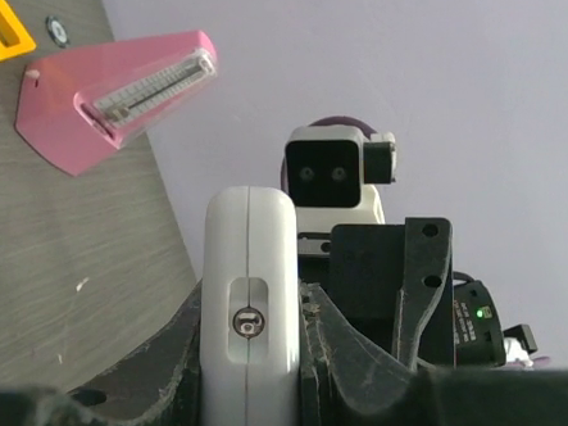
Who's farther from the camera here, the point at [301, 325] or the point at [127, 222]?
the point at [127, 222]
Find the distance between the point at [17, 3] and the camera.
about 61.6 cm
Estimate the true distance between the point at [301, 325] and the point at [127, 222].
about 62.4 cm
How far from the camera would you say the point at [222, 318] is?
about 9.8 cm
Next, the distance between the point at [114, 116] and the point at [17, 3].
about 19.0 cm
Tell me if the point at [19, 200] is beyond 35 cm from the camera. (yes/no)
yes
